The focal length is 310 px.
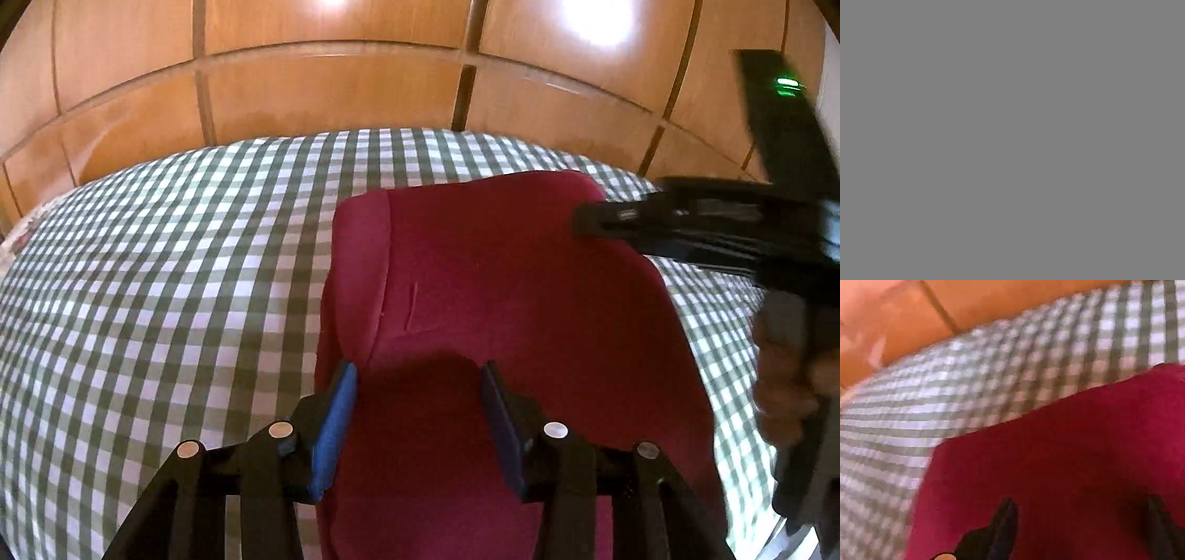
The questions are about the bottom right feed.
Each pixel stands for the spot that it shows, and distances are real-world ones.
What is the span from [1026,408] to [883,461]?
23.8 centimetres

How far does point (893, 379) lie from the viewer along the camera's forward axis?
0.569 metres

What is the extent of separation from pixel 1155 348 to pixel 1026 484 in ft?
0.599

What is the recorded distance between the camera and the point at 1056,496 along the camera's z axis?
0.462ft

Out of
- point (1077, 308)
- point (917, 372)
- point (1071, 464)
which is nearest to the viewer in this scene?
point (1071, 464)

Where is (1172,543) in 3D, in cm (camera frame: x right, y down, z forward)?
(4.8, 3.8, 7.8)

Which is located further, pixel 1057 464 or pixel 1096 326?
pixel 1096 326

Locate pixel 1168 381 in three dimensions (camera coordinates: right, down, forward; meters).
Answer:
(0.081, -0.021, 0.144)

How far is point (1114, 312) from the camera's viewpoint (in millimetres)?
306

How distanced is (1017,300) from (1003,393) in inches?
7.72

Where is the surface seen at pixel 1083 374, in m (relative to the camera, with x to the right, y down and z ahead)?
(0.067, -0.044, 0.284)

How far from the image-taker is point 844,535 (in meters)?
0.360

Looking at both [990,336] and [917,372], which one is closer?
[990,336]

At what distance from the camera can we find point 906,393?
1.638 ft

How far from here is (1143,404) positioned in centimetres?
14.4

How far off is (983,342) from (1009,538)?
14.67 inches

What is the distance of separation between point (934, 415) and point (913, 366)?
0.184m

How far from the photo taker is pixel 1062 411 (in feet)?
0.567

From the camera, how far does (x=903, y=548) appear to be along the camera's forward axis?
0.280m

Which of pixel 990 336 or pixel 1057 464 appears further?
pixel 990 336

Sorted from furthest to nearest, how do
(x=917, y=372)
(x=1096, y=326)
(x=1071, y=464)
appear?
(x=917, y=372) → (x=1096, y=326) → (x=1071, y=464)

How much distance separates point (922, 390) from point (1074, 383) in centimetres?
27.3

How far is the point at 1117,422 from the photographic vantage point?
0.478 feet
